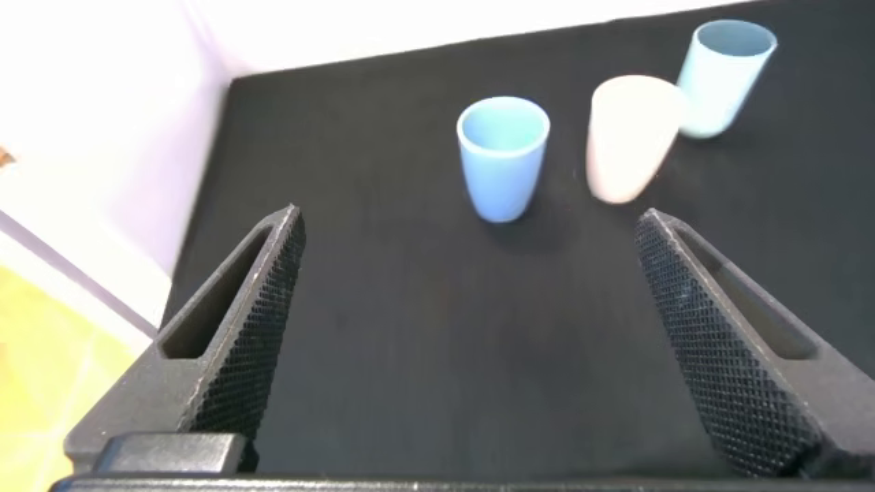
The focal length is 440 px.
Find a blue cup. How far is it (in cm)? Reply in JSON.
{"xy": [502, 156], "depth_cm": 35.9}
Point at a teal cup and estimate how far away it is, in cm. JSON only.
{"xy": [722, 75], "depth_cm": 41.5}
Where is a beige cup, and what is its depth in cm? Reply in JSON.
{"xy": [629, 138], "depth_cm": 38.5}
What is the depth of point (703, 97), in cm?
44.3
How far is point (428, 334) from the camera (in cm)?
38.0
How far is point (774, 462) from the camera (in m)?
0.075
